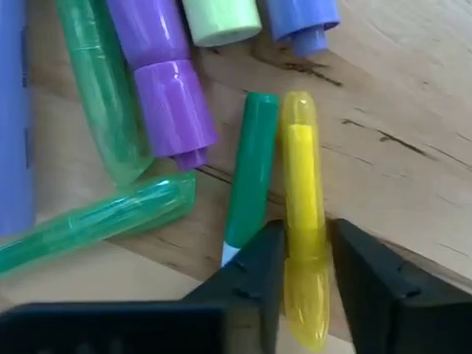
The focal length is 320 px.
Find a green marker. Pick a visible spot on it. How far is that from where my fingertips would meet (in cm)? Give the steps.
Where the fingertips would meet: pixel (311, 231), depth ≈ 10.9 cm
Green marker: pixel (253, 177), depth ≈ 8.7 cm
Forward = object depth − fingertip depth = 8.7 − 10.9 = -2.2 cm
Right of the fingertips ≈ -1.8 cm
Down from the fingertips ≈ -1.8 cm
Straight-line distance = √(forward² + right² + down²) = √((-2.2)² + (-1.8)² + (-1.8)²) = 3.4 cm
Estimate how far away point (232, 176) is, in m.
0.096
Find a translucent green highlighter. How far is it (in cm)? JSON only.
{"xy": [77, 228], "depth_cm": 8.8}
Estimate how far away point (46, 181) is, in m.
0.091
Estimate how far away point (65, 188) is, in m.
0.092
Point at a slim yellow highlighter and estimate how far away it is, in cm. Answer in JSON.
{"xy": [302, 197], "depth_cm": 9.0}
